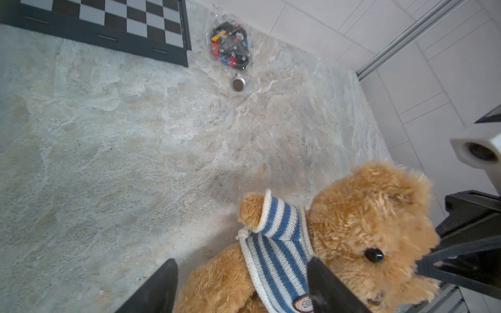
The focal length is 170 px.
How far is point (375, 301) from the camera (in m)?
0.157
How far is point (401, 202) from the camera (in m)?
0.159
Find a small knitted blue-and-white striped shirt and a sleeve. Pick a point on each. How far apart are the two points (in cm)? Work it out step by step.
Small knitted blue-and-white striped shirt: pixel (277, 251), depth ~ 17.4 cm
Sleeve: pixel (279, 226), depth ~ 17.0 cm
Offset in the image plane ~ 2.5 cm
Depth offset = 17.4 - 17.0 = 0.4 cm
Distance = sqrt(offset in the image plane**2 + depth offset**2) = sqrt(2.5**2 + 0.4**2) = 2.5 cm
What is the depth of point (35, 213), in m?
0.187
